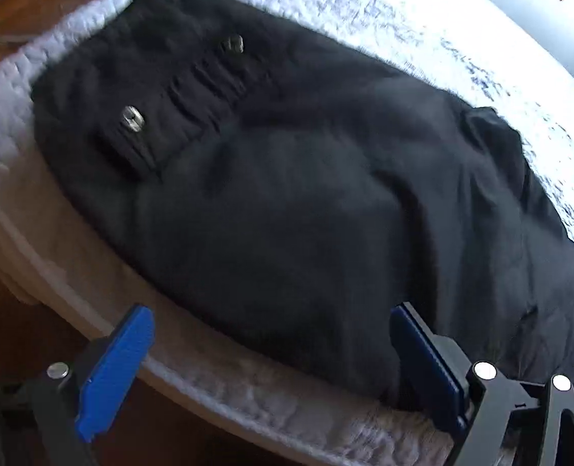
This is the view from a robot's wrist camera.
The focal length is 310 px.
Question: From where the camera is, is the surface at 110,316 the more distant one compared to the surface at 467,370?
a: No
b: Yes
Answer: b

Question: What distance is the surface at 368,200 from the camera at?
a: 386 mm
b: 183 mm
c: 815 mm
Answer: b

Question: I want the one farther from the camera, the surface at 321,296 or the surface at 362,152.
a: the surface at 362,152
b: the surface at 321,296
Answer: a

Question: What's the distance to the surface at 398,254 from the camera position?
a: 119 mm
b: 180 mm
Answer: b

